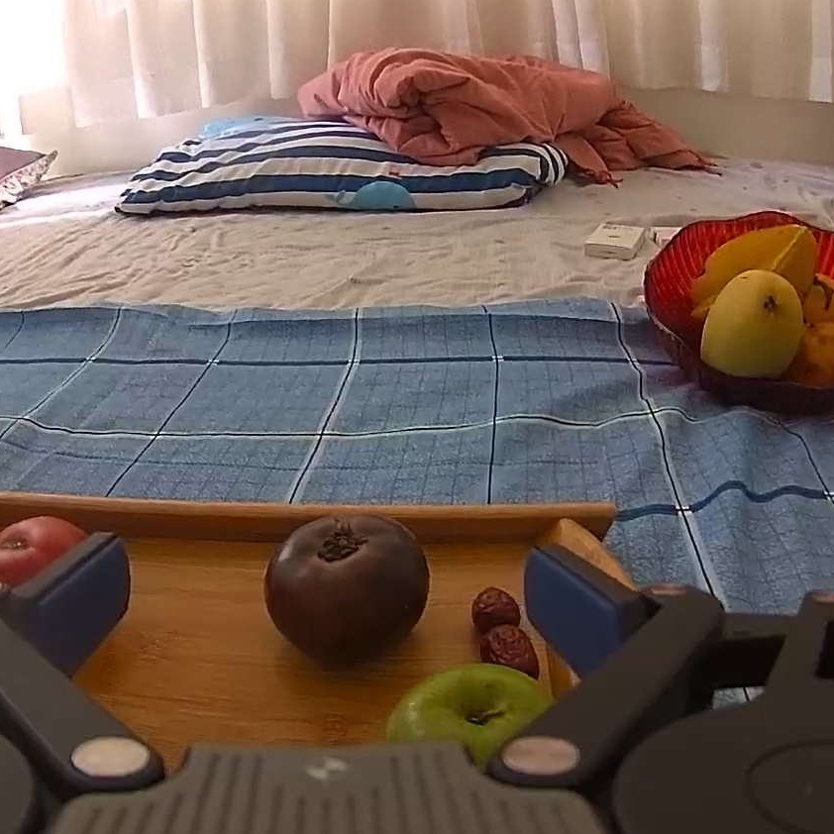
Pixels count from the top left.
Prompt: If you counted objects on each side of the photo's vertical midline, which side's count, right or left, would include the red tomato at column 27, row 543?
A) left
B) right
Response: A

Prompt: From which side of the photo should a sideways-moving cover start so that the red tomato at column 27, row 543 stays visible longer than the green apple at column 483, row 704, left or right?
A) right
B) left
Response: A

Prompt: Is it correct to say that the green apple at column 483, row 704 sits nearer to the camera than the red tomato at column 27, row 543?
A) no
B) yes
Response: B

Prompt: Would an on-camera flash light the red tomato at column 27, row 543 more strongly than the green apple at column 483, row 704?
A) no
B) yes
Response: A

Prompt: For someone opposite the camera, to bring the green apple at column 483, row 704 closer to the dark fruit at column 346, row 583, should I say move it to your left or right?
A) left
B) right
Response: B

